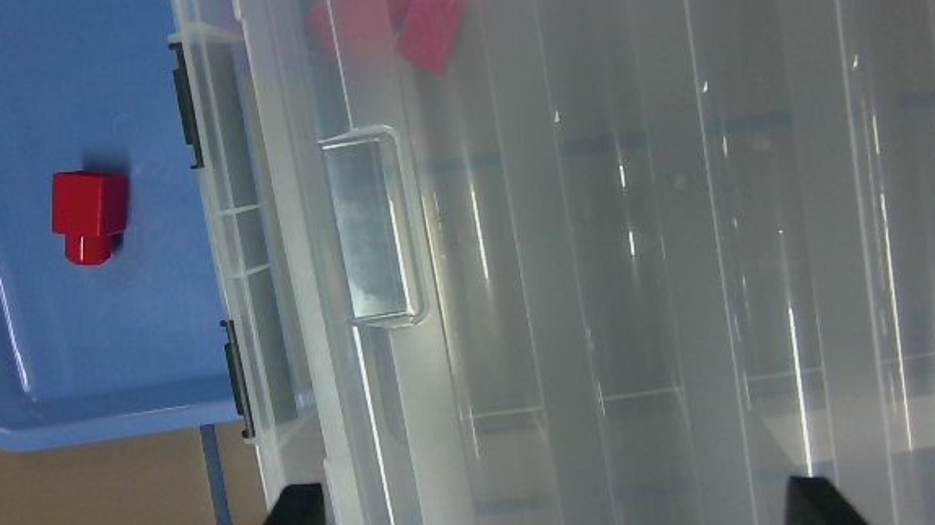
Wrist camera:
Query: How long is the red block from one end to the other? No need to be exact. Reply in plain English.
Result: In the real world, the longest dimension of the red block is about 59 mm.
